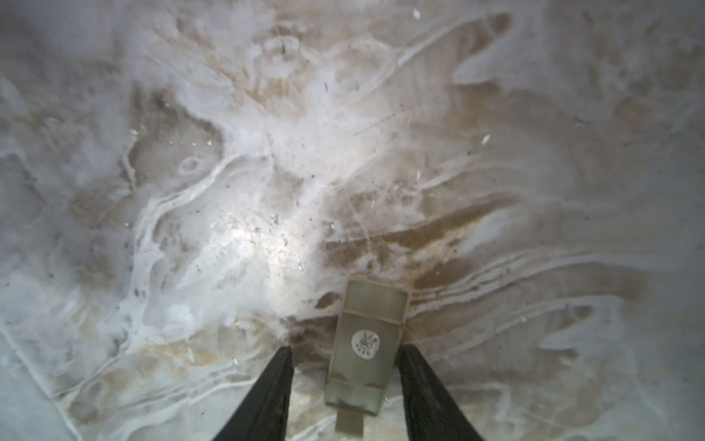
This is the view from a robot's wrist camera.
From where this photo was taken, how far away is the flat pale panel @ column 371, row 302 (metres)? 0.092 metres
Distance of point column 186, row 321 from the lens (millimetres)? 100 millimetres
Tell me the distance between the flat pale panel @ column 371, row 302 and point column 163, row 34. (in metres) 0.108 metres
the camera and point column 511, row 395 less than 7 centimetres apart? no
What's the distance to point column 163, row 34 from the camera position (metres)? 0.078 metres
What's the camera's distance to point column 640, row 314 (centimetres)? 8.7 centimetres
